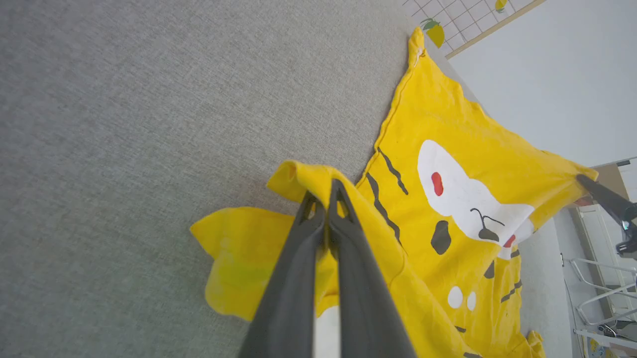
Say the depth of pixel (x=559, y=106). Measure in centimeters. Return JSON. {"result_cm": 108.1}
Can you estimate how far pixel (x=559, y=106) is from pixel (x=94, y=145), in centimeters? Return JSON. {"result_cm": 159.1}
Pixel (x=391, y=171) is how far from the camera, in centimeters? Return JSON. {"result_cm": 20.9}
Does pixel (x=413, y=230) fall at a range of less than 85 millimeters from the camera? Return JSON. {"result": false}
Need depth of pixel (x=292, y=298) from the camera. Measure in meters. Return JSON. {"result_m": 0.059}
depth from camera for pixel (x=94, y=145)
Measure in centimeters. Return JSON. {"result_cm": 10.7}
